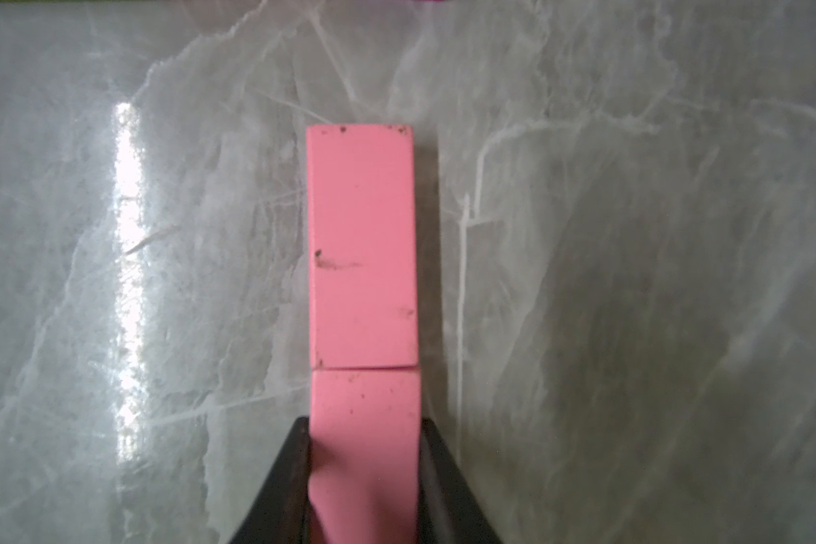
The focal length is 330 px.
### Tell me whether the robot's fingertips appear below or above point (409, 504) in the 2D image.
above

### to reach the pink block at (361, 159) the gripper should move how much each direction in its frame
0.1 in to the left, 2.7 in up, 1.0 in forward

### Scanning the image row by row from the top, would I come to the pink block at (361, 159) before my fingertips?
yes

